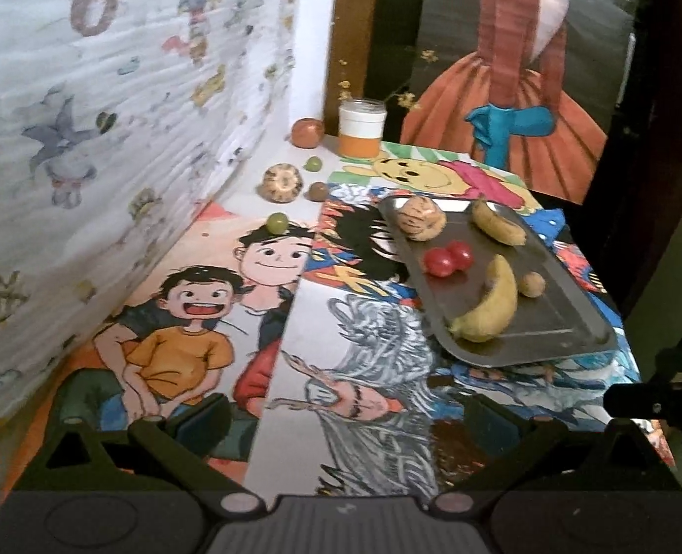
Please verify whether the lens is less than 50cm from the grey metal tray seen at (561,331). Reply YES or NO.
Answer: YES
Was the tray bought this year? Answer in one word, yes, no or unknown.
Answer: Unknown
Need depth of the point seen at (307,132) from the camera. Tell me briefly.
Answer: Roughly 65.9cm from the viewpoint.
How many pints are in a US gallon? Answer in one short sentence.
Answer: There are eight pints in a US gallon.
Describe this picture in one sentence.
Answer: A dark gripper faces a table covered with colorful cartoon pictures, holding a metal tray of fruit-like items, a few more round items and a cup.
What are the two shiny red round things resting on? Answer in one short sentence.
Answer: They are resting on the grey metal tray.
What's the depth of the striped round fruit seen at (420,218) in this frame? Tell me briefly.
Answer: 39.4cm from the camera.
